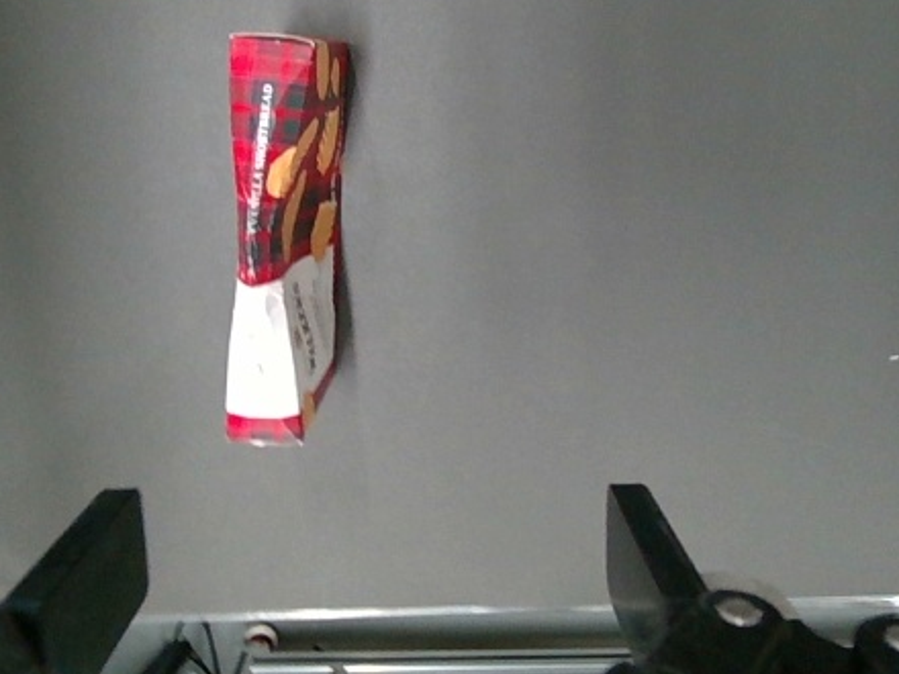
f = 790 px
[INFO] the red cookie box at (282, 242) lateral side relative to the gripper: left
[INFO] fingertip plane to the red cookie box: 25.4 cm
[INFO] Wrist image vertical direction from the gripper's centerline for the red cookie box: up
